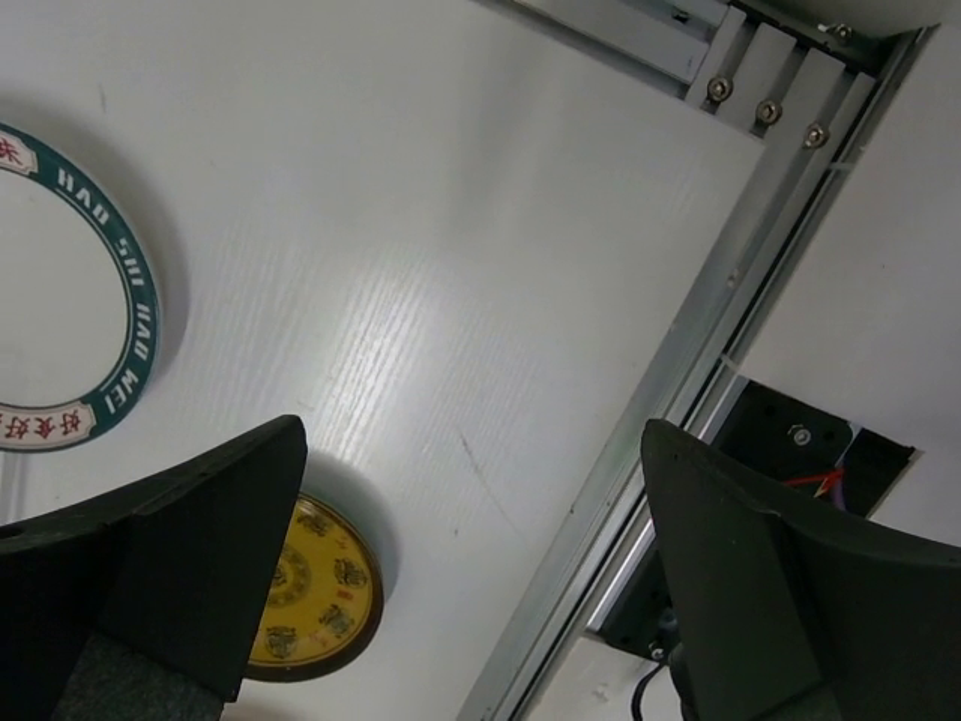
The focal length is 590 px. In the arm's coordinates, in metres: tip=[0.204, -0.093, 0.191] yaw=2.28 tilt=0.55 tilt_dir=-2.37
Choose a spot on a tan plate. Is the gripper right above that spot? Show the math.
Tan plate: pixel (325, 601)
Going straight down, the gripper lands at: (497, 286)
Offset right in the picture ≈ -0.109 m
Offset up in the picture ≈ -0.205 m
Picture right, in the arm's axes = (cos(yaw), sin(yaw)) = (cos(2.28), sin(2.28)) = (-0.651, 0.759)
Picture up, in the arm's axes = (-sin(yaw), cos(yaw)) = (-0.759, -0.651)
Move = offset right · picture right + offset up · picture up = -0.109 · (-0.651, 0.759) + (-0.205) · (-0.759, -0.651) = (0.227, 0.051) m
New position = tip + move = (0.204, -0.093) + (0.227, 0.051) = (0.431, -0.042) m
Length of the move = √(0.227² + 0.051²) = 0.233 m
Lined up (within 0.02 m)? 0.233 ≥ 0.02, so no
